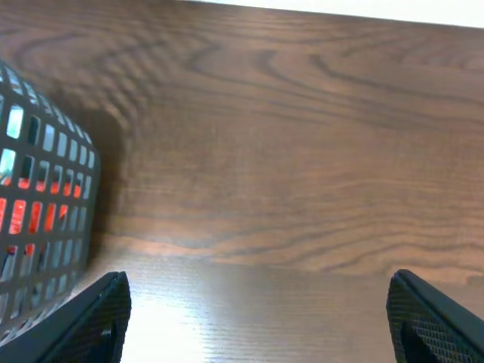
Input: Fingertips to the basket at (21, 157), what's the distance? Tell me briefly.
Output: Right now, the basket at (21, 157) is 24.5 cm from the gripper tips.
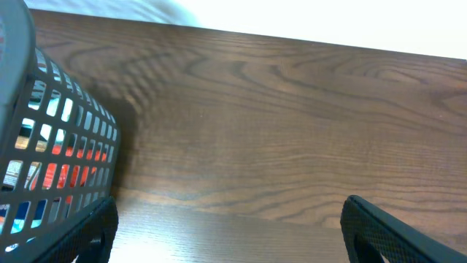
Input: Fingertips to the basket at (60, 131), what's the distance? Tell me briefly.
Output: Right now, the basket at (60, 131) is 24.2 cm from the gripper tips.
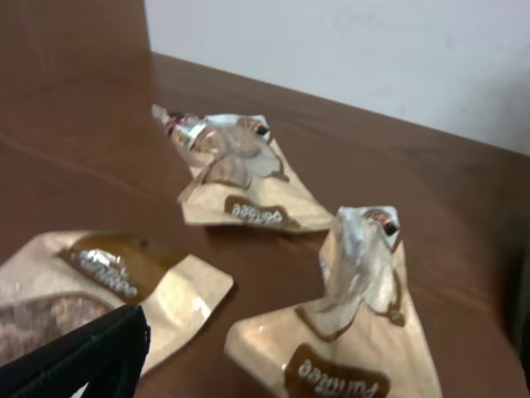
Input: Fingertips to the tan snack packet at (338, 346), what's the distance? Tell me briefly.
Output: Right now, the tan snack packet at (338, 346) is 15.0 cm from the gripper tips.
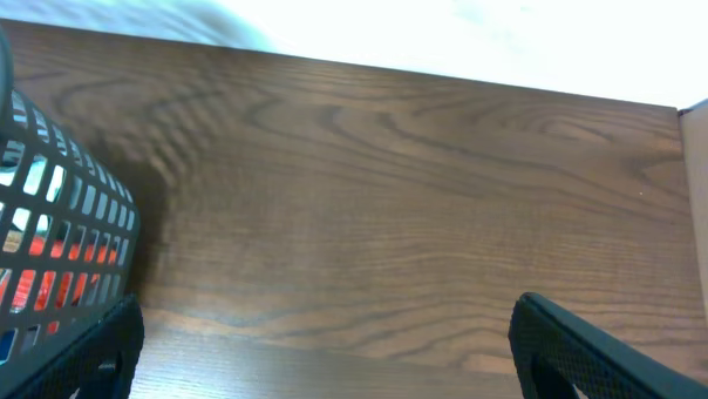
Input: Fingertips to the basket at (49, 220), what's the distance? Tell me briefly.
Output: Right now, the basket at (49, 220) is 24.8 cm from the gripper tips.
